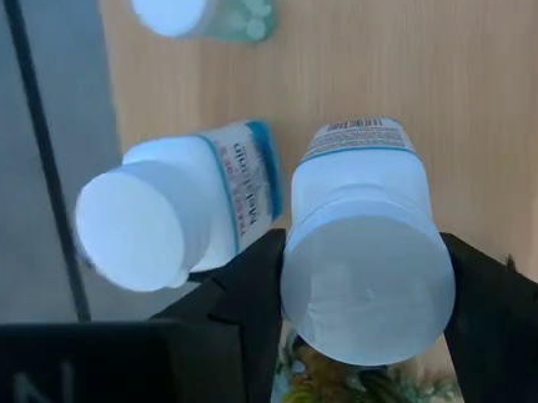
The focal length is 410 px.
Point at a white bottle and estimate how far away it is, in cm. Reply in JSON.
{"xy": [174, 211], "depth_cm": 11.4}
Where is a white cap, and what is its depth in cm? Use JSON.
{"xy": [144, 222], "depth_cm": 11.6}
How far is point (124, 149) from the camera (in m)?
0.21
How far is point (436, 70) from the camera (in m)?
0.16
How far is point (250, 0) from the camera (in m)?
0.16
